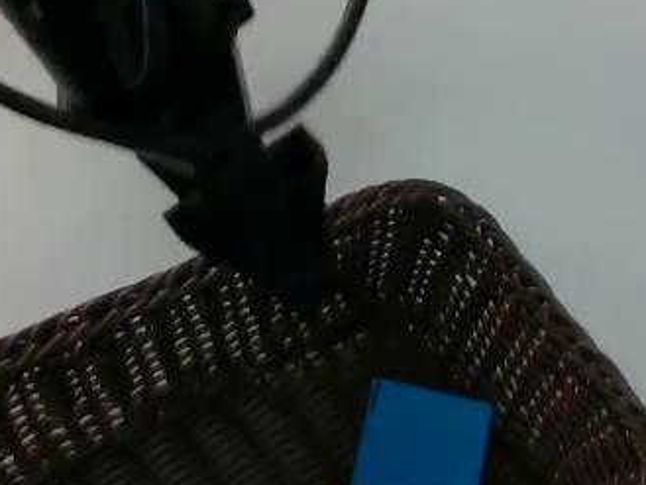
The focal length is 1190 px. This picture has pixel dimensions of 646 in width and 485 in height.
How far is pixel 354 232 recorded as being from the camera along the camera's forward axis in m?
0.536

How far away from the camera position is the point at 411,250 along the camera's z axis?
0.556m

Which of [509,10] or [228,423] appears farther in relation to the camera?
[509,10]

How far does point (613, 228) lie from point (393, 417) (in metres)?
0.215

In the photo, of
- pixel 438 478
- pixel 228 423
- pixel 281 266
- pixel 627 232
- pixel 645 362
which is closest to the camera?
pixel 281 266

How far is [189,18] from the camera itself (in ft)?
1.224

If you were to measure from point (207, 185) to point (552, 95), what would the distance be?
1.118 ft

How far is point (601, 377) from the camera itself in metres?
0.494

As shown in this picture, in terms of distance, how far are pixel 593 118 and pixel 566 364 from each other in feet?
0.714

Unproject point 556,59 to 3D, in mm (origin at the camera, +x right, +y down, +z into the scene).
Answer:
(136, -106, 704)

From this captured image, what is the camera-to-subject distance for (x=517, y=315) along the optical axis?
523 millimetres

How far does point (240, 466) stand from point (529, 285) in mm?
149

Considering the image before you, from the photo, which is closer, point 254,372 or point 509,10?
point 254,372

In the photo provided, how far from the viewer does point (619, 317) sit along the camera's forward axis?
595 mm

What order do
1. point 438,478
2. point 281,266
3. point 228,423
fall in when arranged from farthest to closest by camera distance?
point 228,423, point 438,478, point 281,266

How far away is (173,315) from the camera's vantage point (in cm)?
50.3

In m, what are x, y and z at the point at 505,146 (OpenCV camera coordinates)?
(0.100, -0.053, 0.658)

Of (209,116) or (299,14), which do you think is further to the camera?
(299,14)

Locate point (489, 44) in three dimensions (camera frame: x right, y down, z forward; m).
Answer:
(0.097, -0.115, 0.706)

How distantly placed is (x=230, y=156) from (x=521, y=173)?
287mm

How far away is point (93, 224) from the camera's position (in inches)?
23.50

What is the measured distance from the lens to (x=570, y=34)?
71.8 cm

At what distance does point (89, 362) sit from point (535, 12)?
37.3 cm
